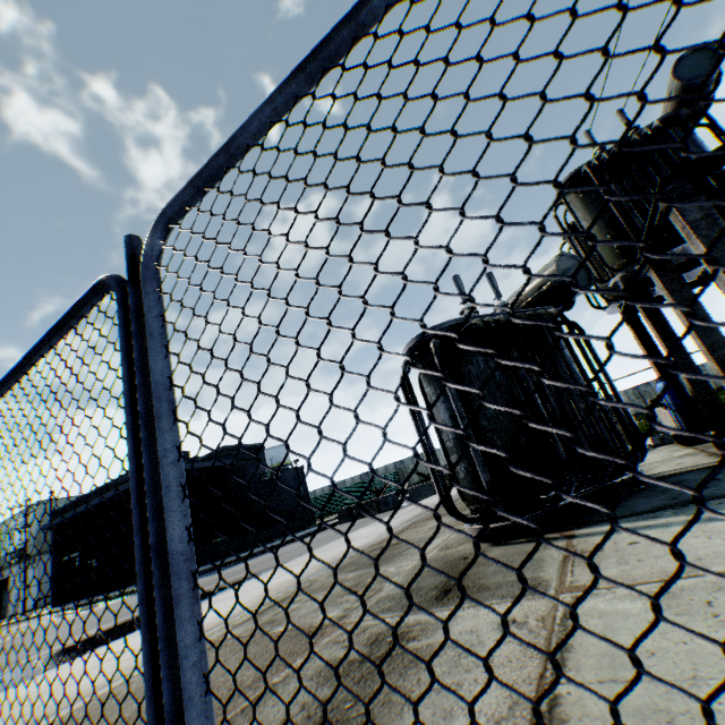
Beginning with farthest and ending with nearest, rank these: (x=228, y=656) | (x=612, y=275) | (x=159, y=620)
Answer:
(x=612, y=275) > (x=228, y=656) > (x=159, y=620)

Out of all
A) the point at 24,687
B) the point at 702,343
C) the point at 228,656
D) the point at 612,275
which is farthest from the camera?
the point at 612,275

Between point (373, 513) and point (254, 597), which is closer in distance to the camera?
point (254, 597)

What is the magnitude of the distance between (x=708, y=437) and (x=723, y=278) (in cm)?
557

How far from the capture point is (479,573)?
350 cm

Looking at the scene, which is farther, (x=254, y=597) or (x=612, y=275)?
(x=612, y=275)

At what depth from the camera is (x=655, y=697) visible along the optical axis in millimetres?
1370

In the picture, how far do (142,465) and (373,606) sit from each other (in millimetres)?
3187

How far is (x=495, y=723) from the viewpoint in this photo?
149 cm

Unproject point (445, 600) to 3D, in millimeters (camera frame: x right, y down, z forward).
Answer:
(703, 2015, 3062)

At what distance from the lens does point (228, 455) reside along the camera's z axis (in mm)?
26328

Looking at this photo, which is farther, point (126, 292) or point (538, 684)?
point (538, 684)

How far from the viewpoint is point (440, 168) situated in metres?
0.78

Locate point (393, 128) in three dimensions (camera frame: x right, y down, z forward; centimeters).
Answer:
(7, -56, 87)

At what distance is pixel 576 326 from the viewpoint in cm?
611

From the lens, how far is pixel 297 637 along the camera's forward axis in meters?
3.33

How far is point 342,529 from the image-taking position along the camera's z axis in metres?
17.5

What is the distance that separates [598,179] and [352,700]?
32.9 feet

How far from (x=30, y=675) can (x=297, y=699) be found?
7.77 metres

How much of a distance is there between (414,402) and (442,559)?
6.69ft

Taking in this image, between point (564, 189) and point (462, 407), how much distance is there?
467 centimetres

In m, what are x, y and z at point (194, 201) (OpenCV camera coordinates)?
(-0.60, -0.58, 1.30)

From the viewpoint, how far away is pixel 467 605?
9.25ft
